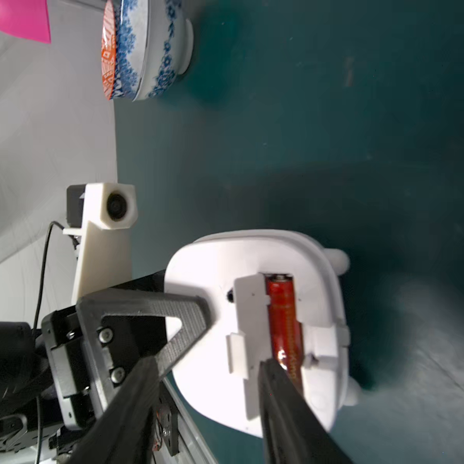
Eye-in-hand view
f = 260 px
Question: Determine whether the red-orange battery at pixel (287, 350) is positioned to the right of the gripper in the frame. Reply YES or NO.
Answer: YES

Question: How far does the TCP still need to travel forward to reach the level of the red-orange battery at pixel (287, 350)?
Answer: Approximately 1.2 centimeters.

